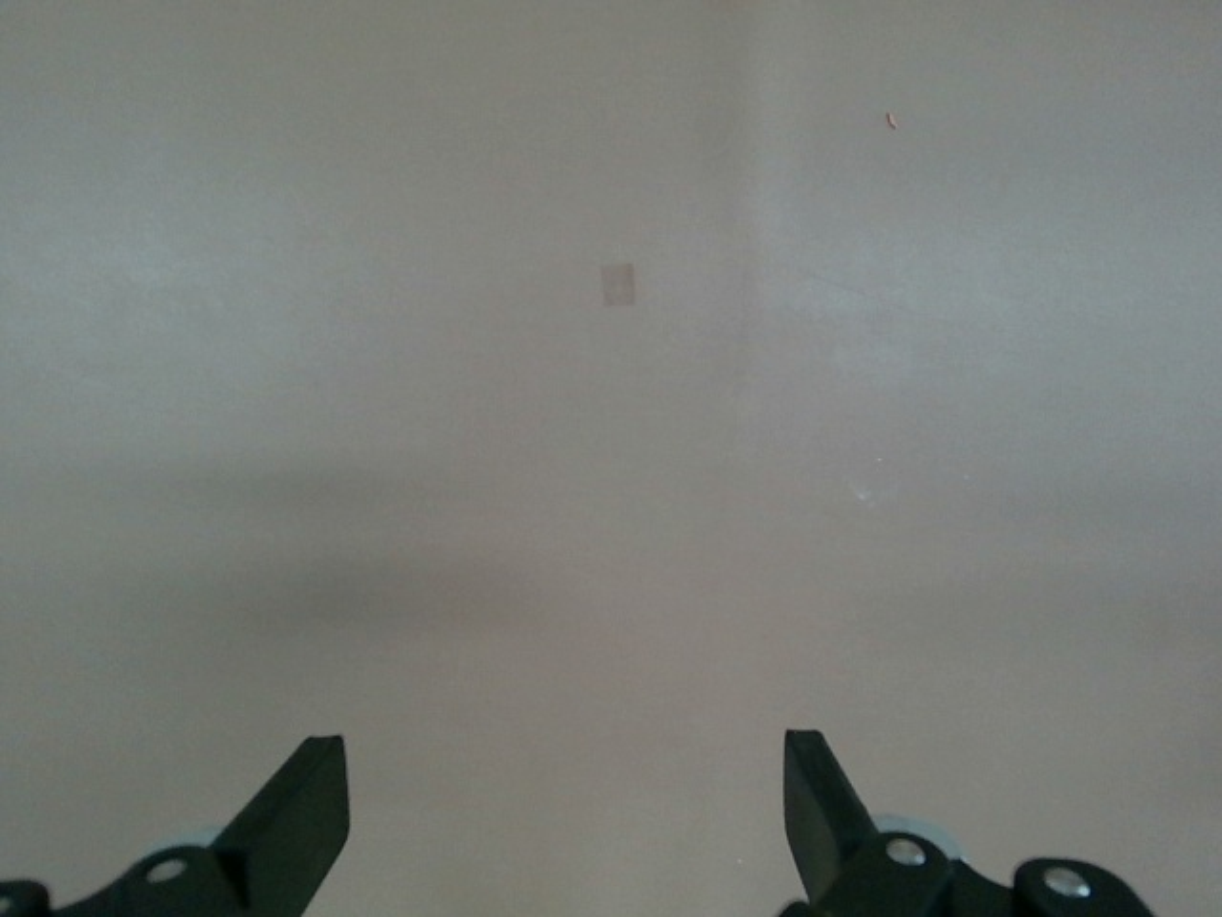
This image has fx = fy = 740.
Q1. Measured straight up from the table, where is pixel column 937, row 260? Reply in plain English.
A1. It's 0.0 cm up.

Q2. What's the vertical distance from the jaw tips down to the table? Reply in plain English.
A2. I'd estimate 40.5 cm.

